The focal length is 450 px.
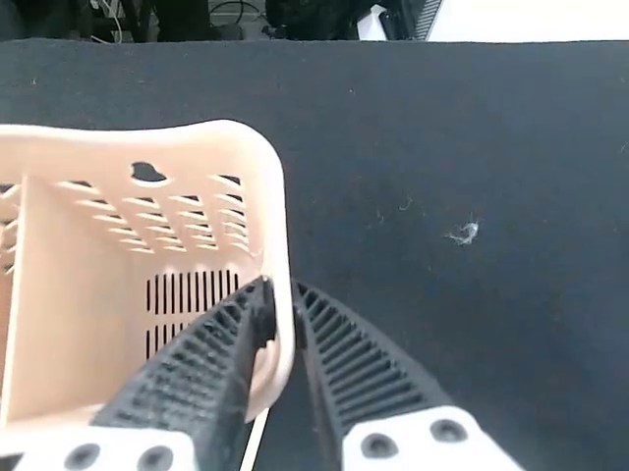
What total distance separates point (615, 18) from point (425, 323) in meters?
0.573

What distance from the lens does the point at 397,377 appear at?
9.1 cm

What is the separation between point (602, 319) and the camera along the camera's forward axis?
277 millimetres

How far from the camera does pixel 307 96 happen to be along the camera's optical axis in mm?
336

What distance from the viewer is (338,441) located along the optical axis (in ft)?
0.254

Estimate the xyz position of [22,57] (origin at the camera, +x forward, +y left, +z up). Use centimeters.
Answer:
(33.4, 21.5, 13.0)

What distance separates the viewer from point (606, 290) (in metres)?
0.285

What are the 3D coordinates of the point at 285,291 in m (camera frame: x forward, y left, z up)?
(0.121, 0.007, -0.017)

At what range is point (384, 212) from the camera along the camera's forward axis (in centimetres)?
29.9

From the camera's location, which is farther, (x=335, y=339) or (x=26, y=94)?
(x=26, y=94)

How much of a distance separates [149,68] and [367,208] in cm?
19.6

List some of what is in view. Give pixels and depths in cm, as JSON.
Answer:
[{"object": "basket", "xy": [231, 137], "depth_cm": 13.8}]

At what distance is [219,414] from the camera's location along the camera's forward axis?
0.083m

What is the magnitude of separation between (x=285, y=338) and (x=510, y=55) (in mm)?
347

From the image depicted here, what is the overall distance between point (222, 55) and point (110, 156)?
9.08 inches

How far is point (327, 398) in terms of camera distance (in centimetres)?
8.6

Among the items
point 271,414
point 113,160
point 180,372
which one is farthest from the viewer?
point 271,414

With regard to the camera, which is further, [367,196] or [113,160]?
[367,196]
